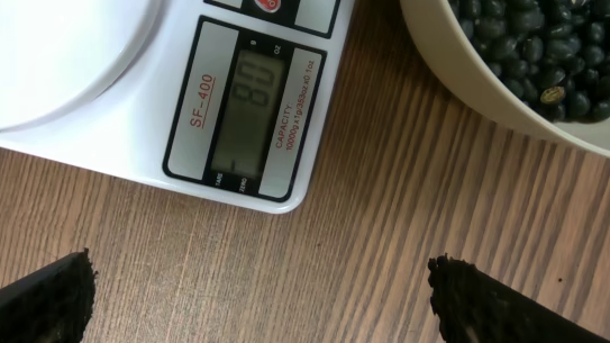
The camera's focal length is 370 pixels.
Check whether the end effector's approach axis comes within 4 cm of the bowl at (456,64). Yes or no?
no
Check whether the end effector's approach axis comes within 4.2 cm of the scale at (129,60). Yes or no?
no
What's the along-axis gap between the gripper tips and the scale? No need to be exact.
7 cm
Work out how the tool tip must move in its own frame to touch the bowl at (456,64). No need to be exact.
right by 6 cm, then up by 4 cm, then forward by 5 cm
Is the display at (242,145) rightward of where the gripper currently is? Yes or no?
no
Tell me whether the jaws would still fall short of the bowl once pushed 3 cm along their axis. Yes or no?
yes
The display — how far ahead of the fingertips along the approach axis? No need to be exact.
7 cm
